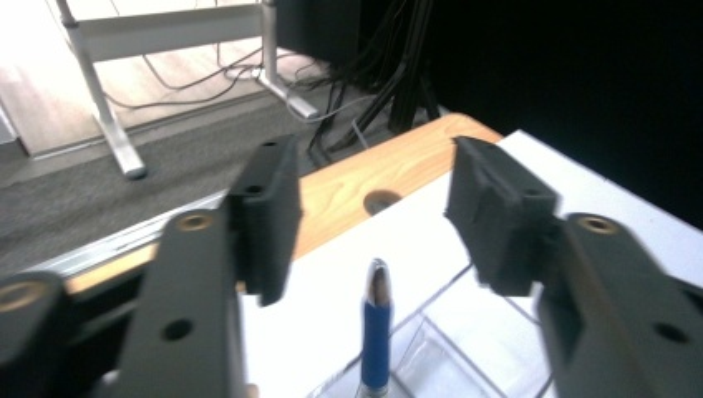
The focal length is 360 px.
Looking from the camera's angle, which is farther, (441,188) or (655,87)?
(655,87)

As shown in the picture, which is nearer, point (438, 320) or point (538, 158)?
point (438, 320)

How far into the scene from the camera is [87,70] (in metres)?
1.231

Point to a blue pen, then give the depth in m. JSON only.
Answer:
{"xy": [377, 327], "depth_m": 0.135}

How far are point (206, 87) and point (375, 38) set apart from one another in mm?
840

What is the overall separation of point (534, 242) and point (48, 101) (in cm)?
193.1

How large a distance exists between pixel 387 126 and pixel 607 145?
2.834 feet

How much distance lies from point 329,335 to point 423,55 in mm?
1312

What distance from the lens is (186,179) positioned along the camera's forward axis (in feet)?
4.152

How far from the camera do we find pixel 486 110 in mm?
1315

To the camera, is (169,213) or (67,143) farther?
(67,143)

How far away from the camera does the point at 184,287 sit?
6.1 cm

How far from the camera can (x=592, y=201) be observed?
0.412 meters

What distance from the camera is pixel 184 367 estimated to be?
0.048 m

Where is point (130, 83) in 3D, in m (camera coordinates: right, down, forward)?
(-1.034, -0.539, 1.668)

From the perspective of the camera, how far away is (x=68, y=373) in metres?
0.063

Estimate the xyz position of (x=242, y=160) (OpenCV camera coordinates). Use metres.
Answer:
(-0.419, -0.151, 1.387)

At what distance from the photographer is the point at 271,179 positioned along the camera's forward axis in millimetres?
91
